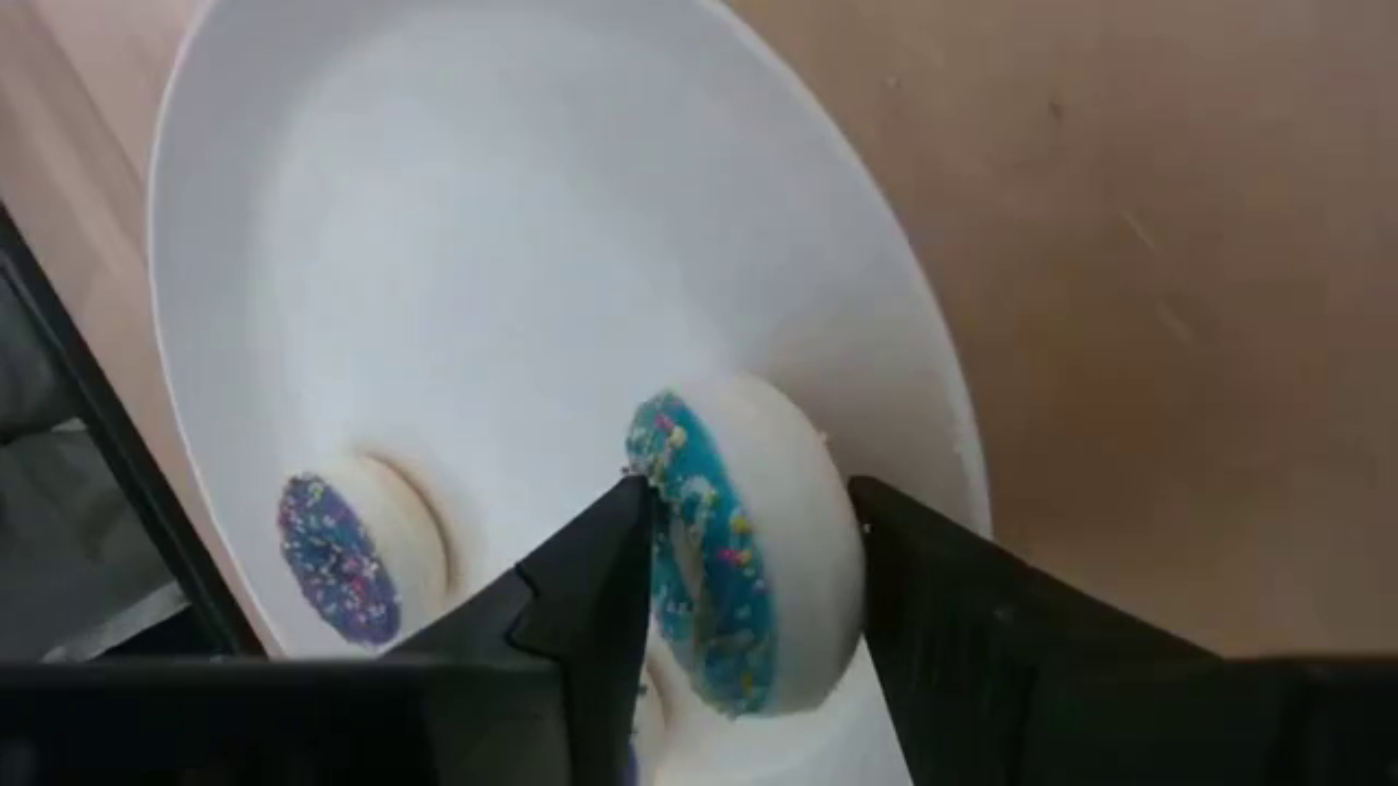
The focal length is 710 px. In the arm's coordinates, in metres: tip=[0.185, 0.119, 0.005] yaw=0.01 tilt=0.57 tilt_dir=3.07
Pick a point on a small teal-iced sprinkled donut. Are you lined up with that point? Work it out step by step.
Small teal-iced sprinkled donut: at (759, 555)
Going straight down, the gripper lands at: (765, 507)
Gap right in the picture: about 0.010 m
Gap up in the picture: about 0.005 m, ignoring height (the point only appears below the landing spot because of the viewpoint)
Picture right, in the arm's axes = (cos(yaw), sin(yaw)) = (cos(0.01), sin(0.01)) = (1.000, 0.010)
Picture up, in the arm's axes = (-sin(yaw), cos(yaw)) = (-0.010, 1.000)
Move = gap right * picture right + gap up * picture up = 0.010 * (1.000, 0.010) + 0.005 * (-0.010, 1.000) = (0.010, 0.005) m
Goal = tip + move = (0.185, 0.119) + (0.010, 0.005) = (0.195, 0.124) m
Distance to move = sqrt(0.010^2 + 0.005^2) = 0.011 m
Lined up (within 0.02 m)? 0.011 < 0.02, so yes
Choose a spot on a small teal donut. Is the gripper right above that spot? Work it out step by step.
Small teal donut: at (711, 599)
Going straight down, the gripper lands at: (765, 507)
Gap right in the picture: about 0.003 m
Gap up in the picture: about -0.004 m
Picture right, in the arm's axes = (cos(yaw), sin(yaw)) = (cos(0.01), sin(0.01)) = (1.000, 0.010)
Picture up, in the arm's axes = (-sin(yaw), cos(yaw)) = (-0.010, 1.000)
Move = gap right * picture right + gap up * picture up = 0.003 * (1.000, 0.010) + (-0.004) * (-0.010, 1.000) = (0.003, -0.004) m
Goal = tip + move = (0.185, 0.119) + (0.003, -0.004) = (0.188, 0.115) m
Distance to move = sqrt(0.003^2 + (-0.004)^2) = 0.005 m
Lined up (within 0.02 m)? 0.005 < 0.02, so yes
